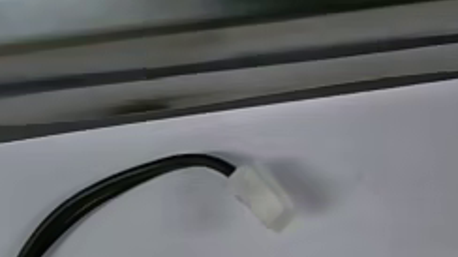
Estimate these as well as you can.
How far does the white plug extend at its longest?

1.0 cm

